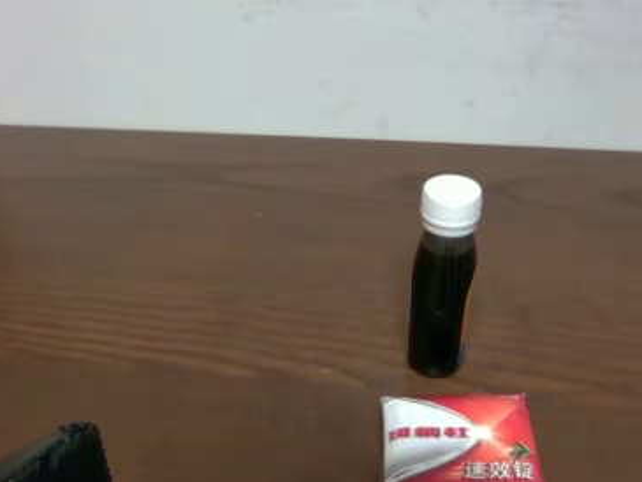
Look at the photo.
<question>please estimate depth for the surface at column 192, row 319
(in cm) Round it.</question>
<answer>The range from the camera to the surface at column 192, row 319 is 38 cm.</answer>
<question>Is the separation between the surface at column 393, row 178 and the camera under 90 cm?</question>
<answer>Yes</answer>
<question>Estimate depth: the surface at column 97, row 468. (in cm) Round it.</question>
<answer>The range from the camera to the surface at column 97, row 468 is 10 cm.</answer>
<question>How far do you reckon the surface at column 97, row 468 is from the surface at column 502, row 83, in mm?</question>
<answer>The actual distance between the surface at column 97, row 468 and the surface at column 502, row 83 is close to 539 mm.</answer>
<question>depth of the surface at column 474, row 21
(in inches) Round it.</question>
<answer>The surface at column 474, row 21 appears at a camera distance of 21 in.</answer>
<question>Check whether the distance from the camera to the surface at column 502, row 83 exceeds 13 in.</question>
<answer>Yes</answer>
